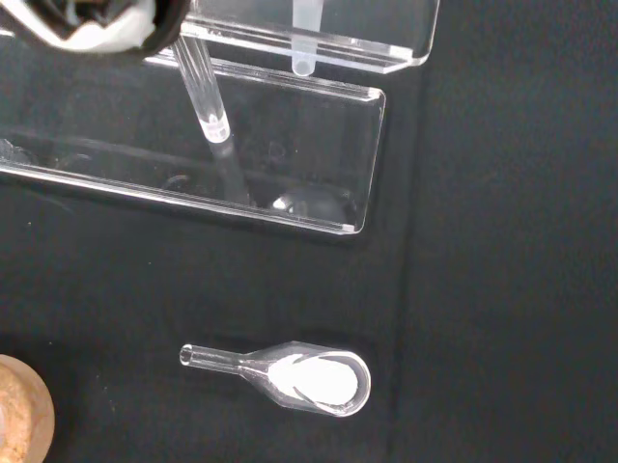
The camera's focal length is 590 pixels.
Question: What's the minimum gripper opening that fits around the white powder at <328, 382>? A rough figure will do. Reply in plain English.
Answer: It's about 2 cm across.

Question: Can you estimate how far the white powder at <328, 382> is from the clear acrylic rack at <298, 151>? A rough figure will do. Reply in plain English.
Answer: They're about 14 cm apart.

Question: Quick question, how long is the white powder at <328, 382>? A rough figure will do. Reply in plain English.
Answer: I'd guess 5 cm.

